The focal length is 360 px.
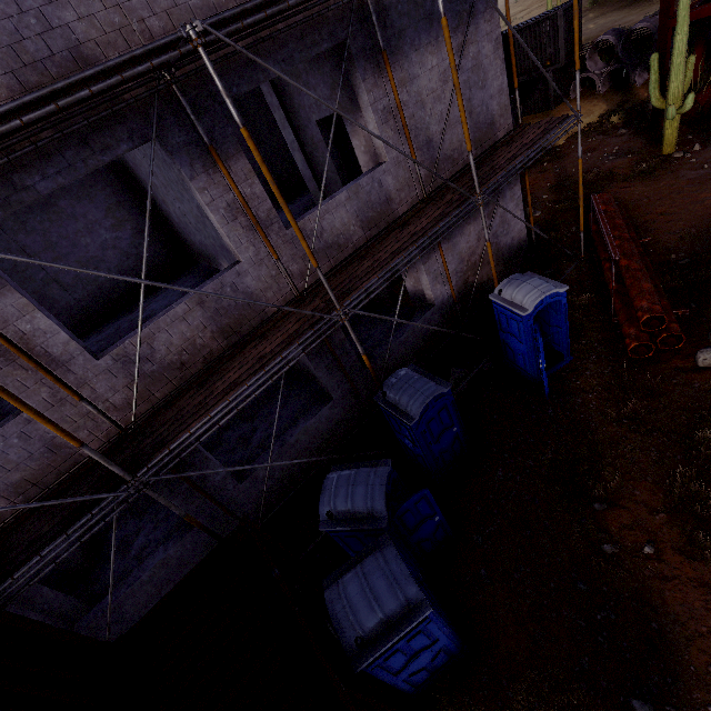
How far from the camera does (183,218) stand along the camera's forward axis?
32.4ft

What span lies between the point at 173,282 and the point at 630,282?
1326 centimetres

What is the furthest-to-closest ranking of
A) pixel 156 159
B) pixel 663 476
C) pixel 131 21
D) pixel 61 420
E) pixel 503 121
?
pixel 503 121
pixel 156 159
pixel 663 476
pixel 61 420
pixel 131 21

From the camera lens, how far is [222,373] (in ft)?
20.5

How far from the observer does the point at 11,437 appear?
5.42 m

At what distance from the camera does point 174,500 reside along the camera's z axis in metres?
7.27

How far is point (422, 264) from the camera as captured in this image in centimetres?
943

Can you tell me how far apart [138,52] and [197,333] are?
403 centimetres

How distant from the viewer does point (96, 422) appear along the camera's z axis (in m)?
6.03

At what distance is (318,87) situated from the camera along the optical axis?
852cm

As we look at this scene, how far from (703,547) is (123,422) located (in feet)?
31.3

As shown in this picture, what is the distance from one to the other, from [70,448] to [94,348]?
5.25 meters

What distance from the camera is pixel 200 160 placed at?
19.1 ft

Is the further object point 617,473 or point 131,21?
point 617,473

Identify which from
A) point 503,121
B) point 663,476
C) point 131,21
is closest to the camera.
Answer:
point 131,21

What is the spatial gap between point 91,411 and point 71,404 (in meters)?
0.30

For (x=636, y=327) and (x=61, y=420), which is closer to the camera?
(x=61, y=420)

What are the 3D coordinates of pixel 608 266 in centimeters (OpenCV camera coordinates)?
(701, -248, 987)

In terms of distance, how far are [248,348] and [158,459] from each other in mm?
2383

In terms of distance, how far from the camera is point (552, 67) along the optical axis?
21.1m

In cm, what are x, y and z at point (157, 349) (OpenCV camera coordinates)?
(-349, -11, 625)

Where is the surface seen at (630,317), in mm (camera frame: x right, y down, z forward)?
(6399, -892, 8273)

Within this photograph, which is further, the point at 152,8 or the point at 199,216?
the point at 199,216
